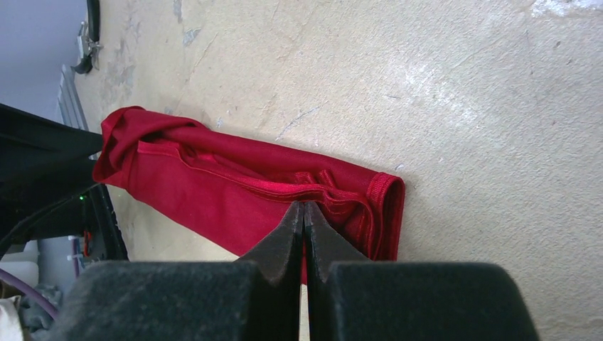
Estimate how far from the lens the spot at pixel 429,138 is. (Unit: metres) Answer: 0.12
Which one is closer to the lens, the spot at pixel 559,198 or the spot at pixel 40,280, in this image? Answer: spot at pixel 559,198
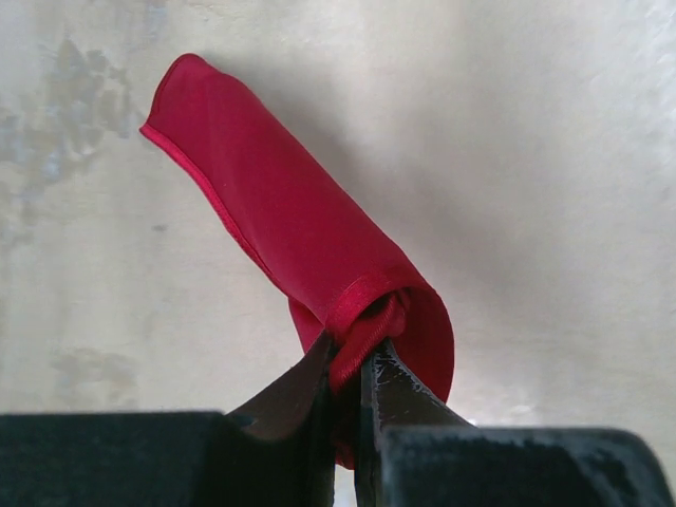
Estimate how far from the lens the spot at pixel 471,379 is. (Unit: metres) Answer: 0.25
Which one is closer to the lens, the spot at pixel 468,283 or the spot at pixel 288,182, in this image? Answer: spot at pixel 288,182
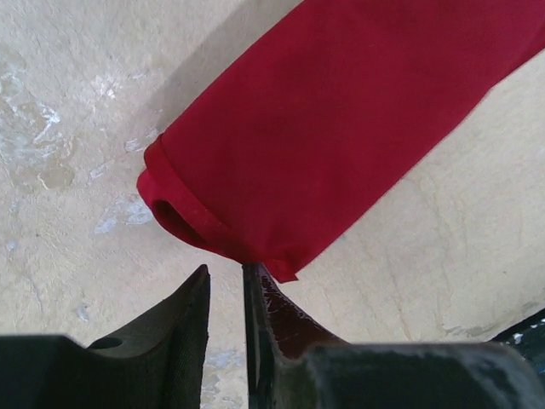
Estimate how far from the lens the spot at pixel 220,241 is. (Unit: metres) Answer: 0.13
Which one is closer to the lens, the spot at pixel 325,319 or the spot at pixel 514,70, in this image? Answer: spot at pixel 514,70
